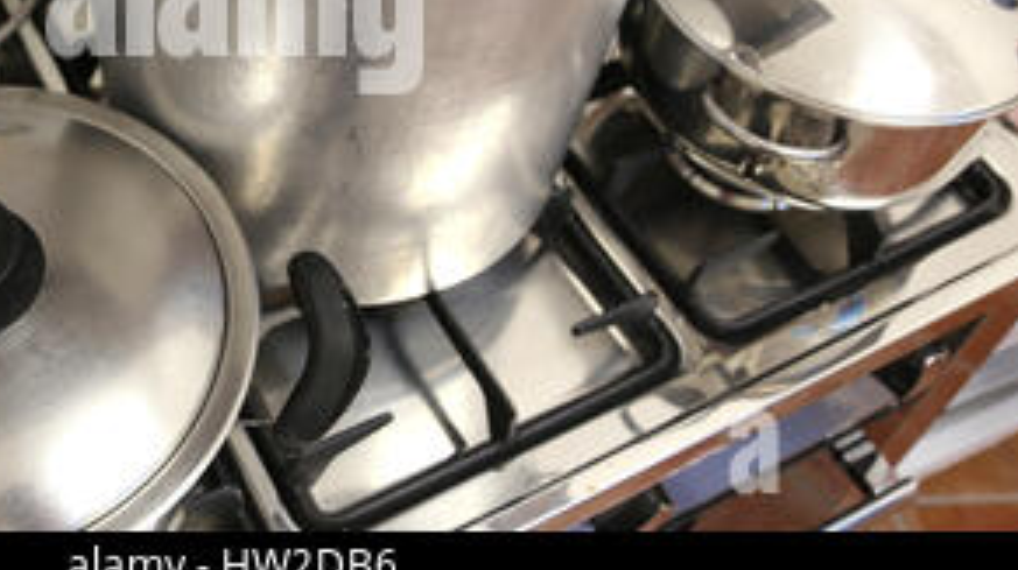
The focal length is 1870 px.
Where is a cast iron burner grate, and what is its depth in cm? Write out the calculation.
Position in the image: (757, 246)
Opposite edges: (582, 190), (998, 215)
Size in pixels = sqrt((998 - 582)**2 + (215 - 190)**2) = 417 px
Actual size ~ 24.7 cm
Depth = focal length * actual size / size in pixels = 1870 * 24.7 / 417 = 110.8 cm
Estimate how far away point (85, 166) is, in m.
0.978
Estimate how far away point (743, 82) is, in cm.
103.5
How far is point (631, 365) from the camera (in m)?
1.046
